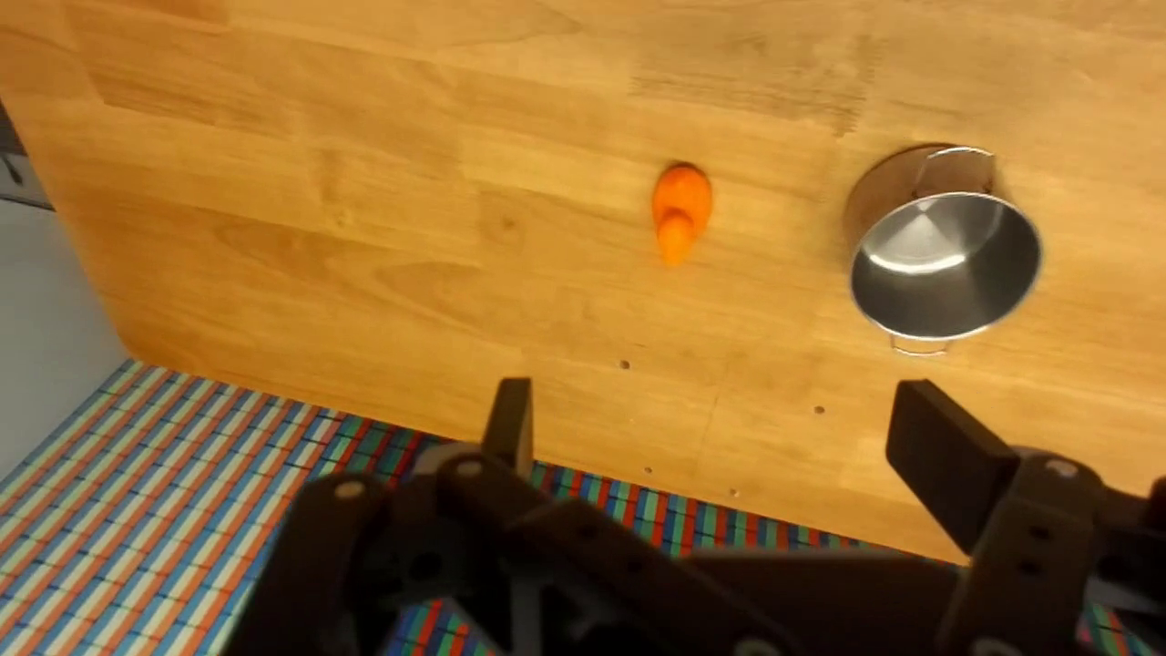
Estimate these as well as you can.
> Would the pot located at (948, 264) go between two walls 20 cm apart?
Yep
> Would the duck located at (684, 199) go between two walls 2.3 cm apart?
Nope
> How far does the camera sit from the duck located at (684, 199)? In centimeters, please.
42.0 cm.
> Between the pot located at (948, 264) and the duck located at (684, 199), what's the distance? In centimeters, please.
That's roughly 17.3 cm.
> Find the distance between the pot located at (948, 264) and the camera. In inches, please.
About 16.7 in.
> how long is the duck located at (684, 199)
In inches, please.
About 2.5 in.
